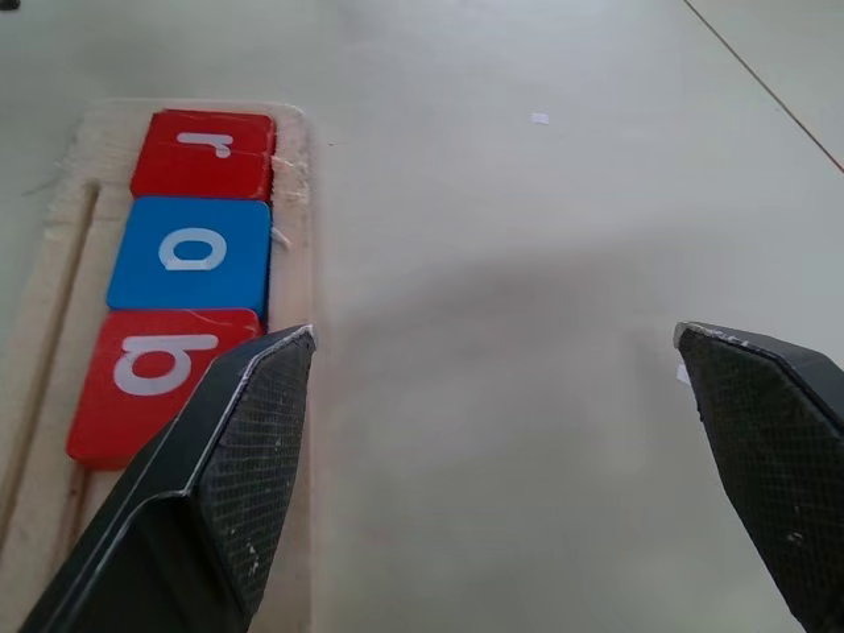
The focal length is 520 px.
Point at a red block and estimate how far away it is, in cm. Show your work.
Location: (198, 154)
Opposite edges: (140, 153), (270, 157)
Size in the image = sqrt((270 - 140)^2 + (157 - 153)^2) = 130 px
True size ≈ 3.2 cm
Depth = focal length * true size / size in the image = 520 * 3.2 / 130 = 12.8 cm
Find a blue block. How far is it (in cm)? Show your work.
Location: (191, 251)
Opposite edges: (120, 251), (267, 260)
Size in the image = sqrt((267 - 120)^2 + (260 - 251)^2) = 147 px
True size ≈ 3.1 cm
Depth = focal length * true size / size in the image = 520 * 3.1 / 147 = 11.0 cm
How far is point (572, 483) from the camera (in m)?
0.10
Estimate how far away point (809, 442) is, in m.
0.07
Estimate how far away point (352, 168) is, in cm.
14.5
